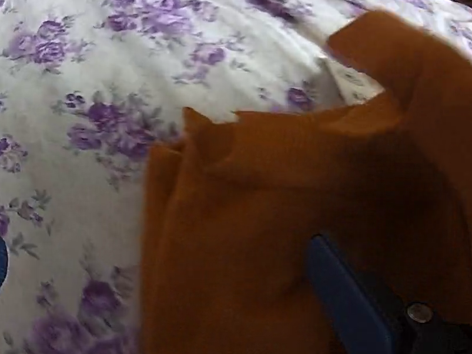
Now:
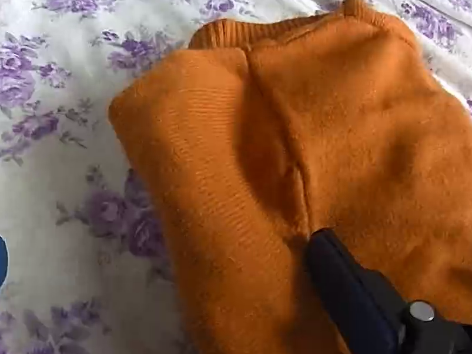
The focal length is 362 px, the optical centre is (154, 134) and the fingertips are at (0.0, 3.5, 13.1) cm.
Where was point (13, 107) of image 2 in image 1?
out of view
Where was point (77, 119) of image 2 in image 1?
[31, 217]
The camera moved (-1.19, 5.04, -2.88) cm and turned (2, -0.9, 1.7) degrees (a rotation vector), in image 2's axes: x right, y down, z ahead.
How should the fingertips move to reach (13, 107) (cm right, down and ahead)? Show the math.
Match in image 1: out of view, so can't triangulate
Depth by eye ≈ 17.3 cm
Right of the camera ≈ -7.2 cm
Down from the camera ≈ -1.4 cm
Offset = (right, down, depth) - fingertips = (-7.2, -1.4, 17.3) - (0.0, 3.5, 13.1) = (-7.2, -4.9, 4.2) cm
Between the fingers? no
